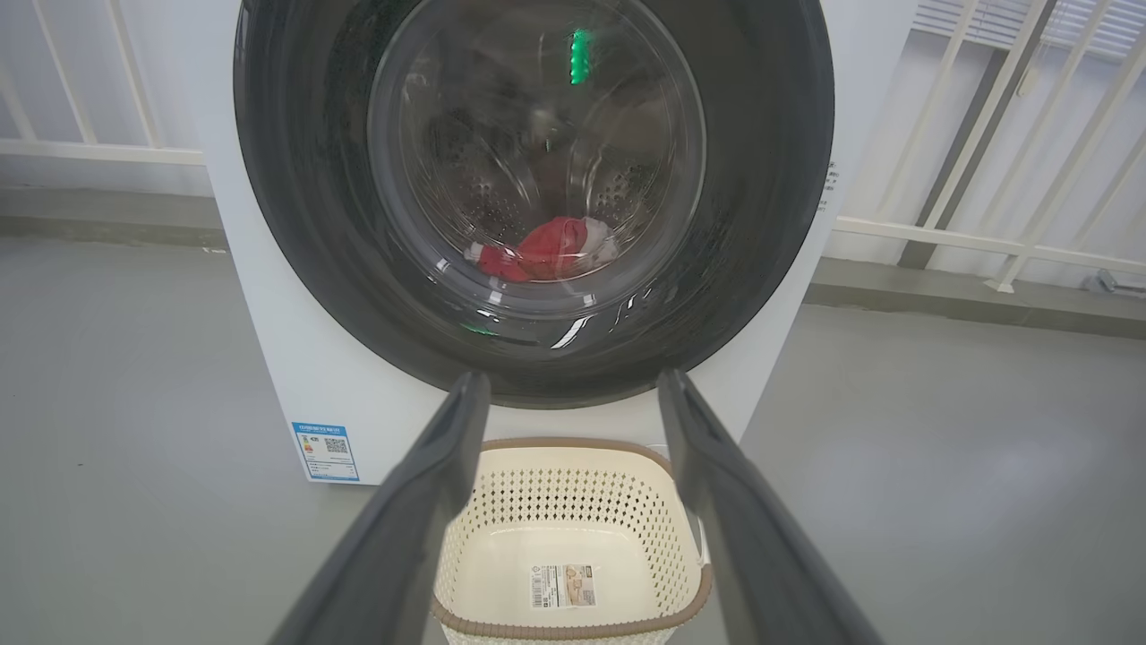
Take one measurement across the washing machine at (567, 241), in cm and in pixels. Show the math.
Actual size ≈ 56.6 cm
Edges: (229, 241), (825, 241)
Size in the image = 825 - 229 = 596 px
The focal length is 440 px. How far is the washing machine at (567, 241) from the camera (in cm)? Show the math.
Distance from the camera = focal length × actual size / size in the image = 440 × 56.6 / 596 = 41.8 cm
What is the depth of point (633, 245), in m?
0.459
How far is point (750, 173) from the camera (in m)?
0.346
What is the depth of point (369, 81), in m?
0.339
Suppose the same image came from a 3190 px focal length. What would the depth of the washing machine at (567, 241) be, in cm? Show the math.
Distance from the camera = focal length × actual size / size in the image = 3190 × 56.6 / 596 = 302.9 cm
